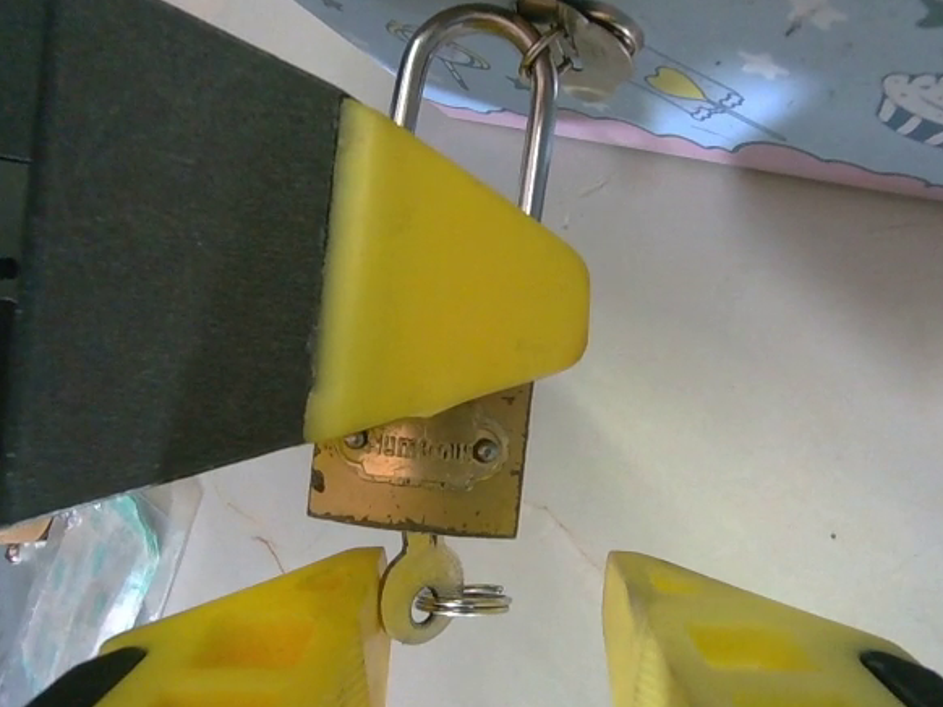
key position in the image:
<420, 587>
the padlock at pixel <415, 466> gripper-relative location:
1.2 centimetres left; 2.0 centimetres up; 0.1 centimetres forward
